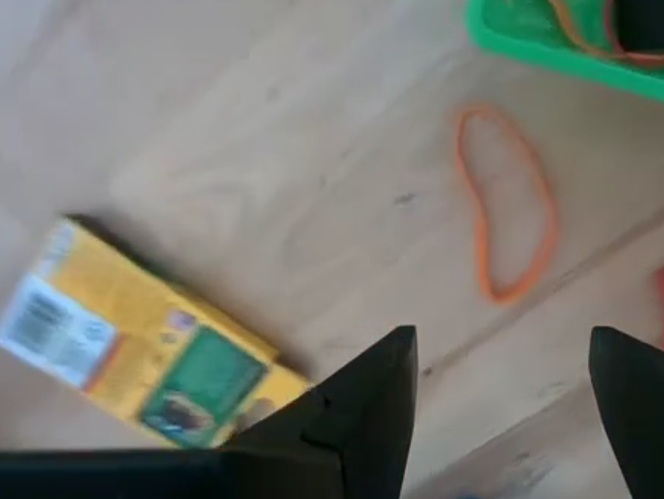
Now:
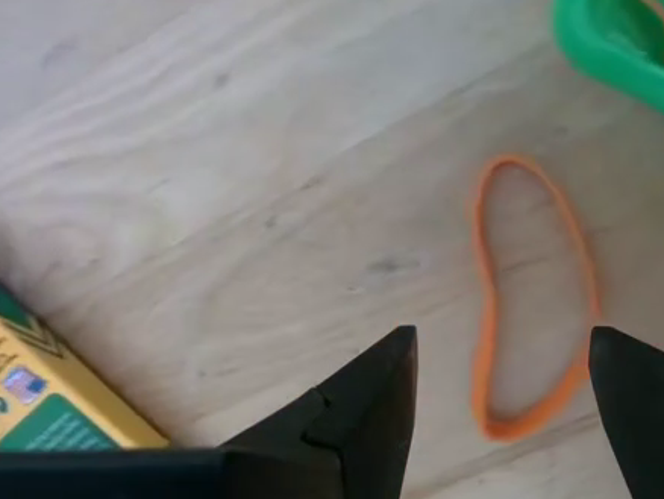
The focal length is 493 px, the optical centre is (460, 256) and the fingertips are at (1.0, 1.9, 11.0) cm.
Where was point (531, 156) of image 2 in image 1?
[486, 106]
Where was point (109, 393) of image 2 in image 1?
[234, 323]
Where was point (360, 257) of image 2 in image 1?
[387, 195]
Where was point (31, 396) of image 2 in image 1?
[188, 328]
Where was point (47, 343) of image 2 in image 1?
[190, 293]
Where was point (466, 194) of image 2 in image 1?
[448, 139]
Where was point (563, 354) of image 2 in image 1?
[534, 237]
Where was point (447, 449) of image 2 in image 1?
[468, 319]
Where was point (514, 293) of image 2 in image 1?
[493, 199]
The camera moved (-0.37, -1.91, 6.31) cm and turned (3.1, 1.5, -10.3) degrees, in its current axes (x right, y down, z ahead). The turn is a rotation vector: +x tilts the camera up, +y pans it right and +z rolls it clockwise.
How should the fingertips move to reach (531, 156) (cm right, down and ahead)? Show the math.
In image 1: (486, 106)
Lens distortion: small
Corrected for the turn = (486, 106) rotated by (-3.1, -1.5, 10.3) degrees = (496, 141)
Parallax in x = 496 - 531 = -35 px
Pixels from centre = 496 - 460 = 36 px
Depth = (focal length * move right - pixels from centre * move ahead) / parallax = (493 * (-0.37) - 36 * 6.31) / (-35) = (-182.41 - 227.16) / (-35) = -409.57 / (-35) = 11.7 cm
Right of the camera = (x - centre x) * depth / focal length = (531 - 460) * 11.7 / 493 = 1.7 cm
Down from the camera = (y - centre y) * depth / focal length = (156 - 256) * 11.7 / 493 = -2.4 cm
From the fingertips = (right, down, depth) - fingertips = (1.7, -2.4, 11.7) - (1.0, 1.9, 11.0) = (0.7, -4.3, 0.7) cm
Between the fingers? no
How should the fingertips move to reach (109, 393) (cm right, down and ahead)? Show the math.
In image 1: (234, 323)
Lens distortion: small
Corrected for the turn = (234, 323) rotated by (-3.1, -1.5, 10.3) degrees = (206, 308)
Parallax in x = 206 - 109 = 97 px
Pixels from centre = 206 - 460 = -254 px
Depth = (focal length * move right - pixels from centre * move ahead) / parallax = (493 * (-0.37) - (-254) * 6.31) / 97 = (-182.41 - (-1602.74)) / 97 = 1420.33 / 97 = 14.6 cm
Right of the camera ≈ -10.6 cm
Down from the camera ≈ 4.1 cm
From the fingertips = (right, down, depth) - fingertips = (-10.6, 4.1, 14.6) - (1.0, 1.9, 11.0) = (-11.6, 2.2, 3.6) cm
Between the fingers? no
